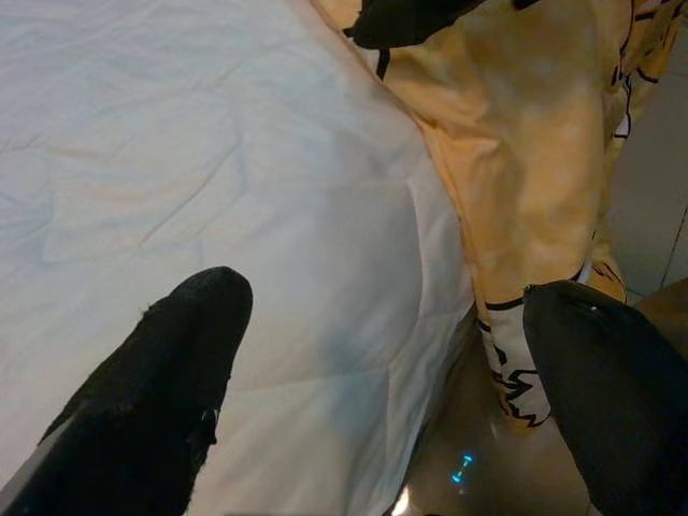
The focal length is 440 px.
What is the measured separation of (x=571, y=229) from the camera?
0.941 ft

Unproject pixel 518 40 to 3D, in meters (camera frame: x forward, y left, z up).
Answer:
(0.250, -0.097, 0.125)

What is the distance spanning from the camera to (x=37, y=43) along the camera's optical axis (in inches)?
11.98

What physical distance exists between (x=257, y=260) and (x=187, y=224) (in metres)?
0.044

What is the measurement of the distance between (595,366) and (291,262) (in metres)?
0.156

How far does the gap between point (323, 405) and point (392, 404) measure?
0.058m

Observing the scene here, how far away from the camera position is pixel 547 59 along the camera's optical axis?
25.9 centimetres

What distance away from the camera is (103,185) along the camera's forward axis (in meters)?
0.243

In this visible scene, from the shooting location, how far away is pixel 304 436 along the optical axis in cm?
19.3

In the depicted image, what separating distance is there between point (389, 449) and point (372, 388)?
4.8cm

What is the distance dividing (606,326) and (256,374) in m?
0.155

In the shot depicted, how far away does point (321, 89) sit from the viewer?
24.7cm

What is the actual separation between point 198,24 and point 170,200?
0.431 ft

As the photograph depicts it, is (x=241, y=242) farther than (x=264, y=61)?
No

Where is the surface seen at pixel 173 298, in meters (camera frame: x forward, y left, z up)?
(0.084, 0.034, -0.008)

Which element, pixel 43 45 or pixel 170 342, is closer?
pixel 170 342

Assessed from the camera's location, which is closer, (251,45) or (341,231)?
(341,231)

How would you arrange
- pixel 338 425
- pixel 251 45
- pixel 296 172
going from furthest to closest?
1. pixel 251 45
2. pixel 296 172
3. pixel 338 425

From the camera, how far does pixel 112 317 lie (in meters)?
0.210

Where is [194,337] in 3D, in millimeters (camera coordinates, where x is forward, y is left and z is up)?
(73, 26, -13)

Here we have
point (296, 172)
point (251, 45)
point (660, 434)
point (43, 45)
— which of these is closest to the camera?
point (660, 434)

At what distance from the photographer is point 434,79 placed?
24.5cm

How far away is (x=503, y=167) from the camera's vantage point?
263 mm
